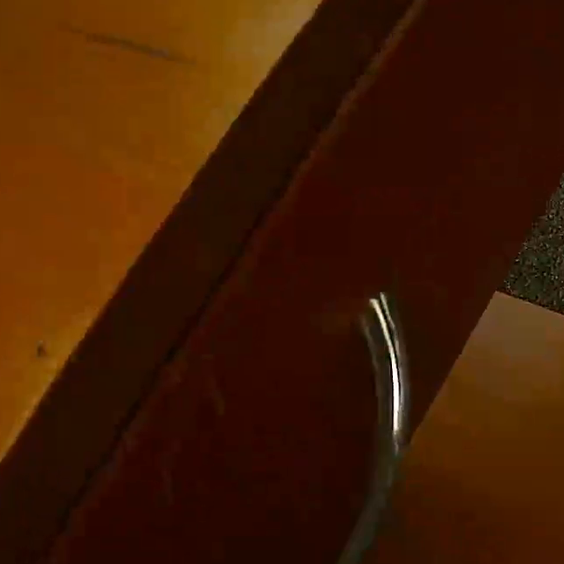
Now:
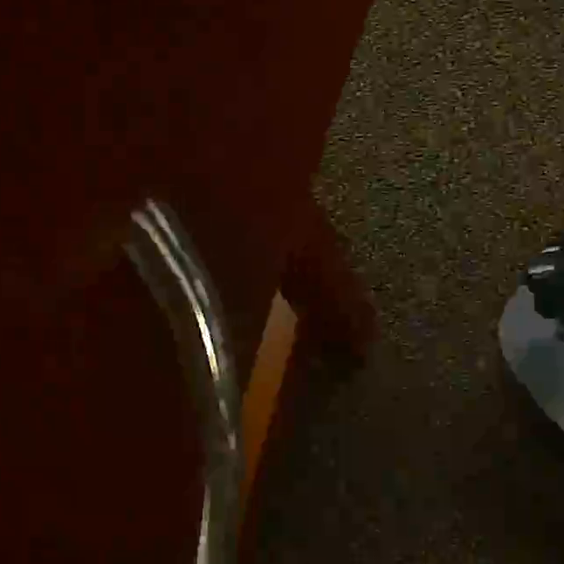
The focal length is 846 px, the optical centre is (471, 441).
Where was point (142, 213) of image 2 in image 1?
moved
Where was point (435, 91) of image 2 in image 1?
out of view
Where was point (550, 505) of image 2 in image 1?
out of view
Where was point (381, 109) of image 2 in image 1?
out of view
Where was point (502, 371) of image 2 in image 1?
out of view
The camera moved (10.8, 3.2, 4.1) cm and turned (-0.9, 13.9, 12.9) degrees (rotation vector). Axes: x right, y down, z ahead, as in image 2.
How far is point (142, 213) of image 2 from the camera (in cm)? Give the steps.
Match in image 1: it moved, so can't triangulate
Depth by eye ≈ 12.0 cm
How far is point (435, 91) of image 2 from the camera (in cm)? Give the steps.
Match in image 1: out of view, so can't triangulate
Depth by eye ≈ 78.7 cm
